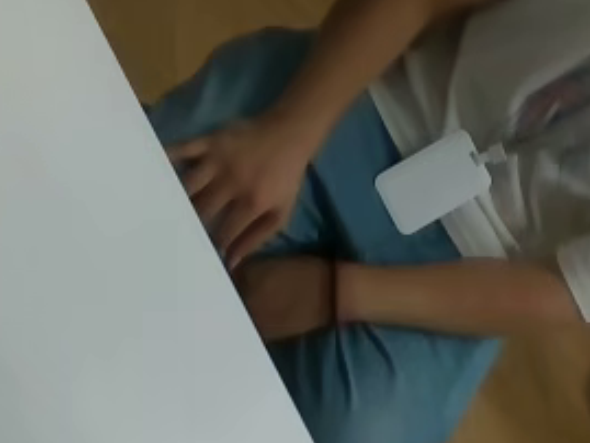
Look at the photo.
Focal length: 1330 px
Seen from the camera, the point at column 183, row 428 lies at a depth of 584 mm.
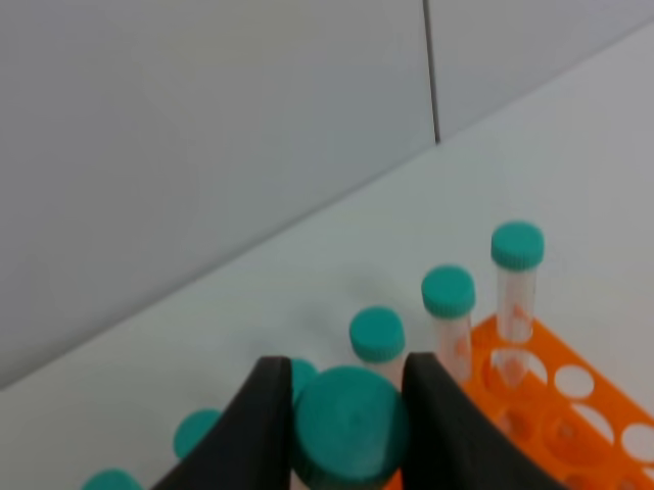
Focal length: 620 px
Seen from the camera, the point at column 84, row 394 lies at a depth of 392 mm.
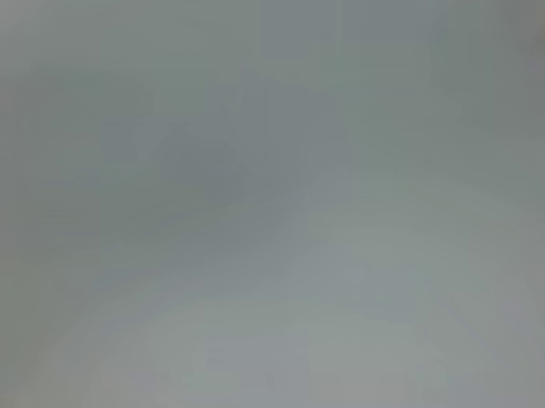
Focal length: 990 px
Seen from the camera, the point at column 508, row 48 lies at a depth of 481 mm.
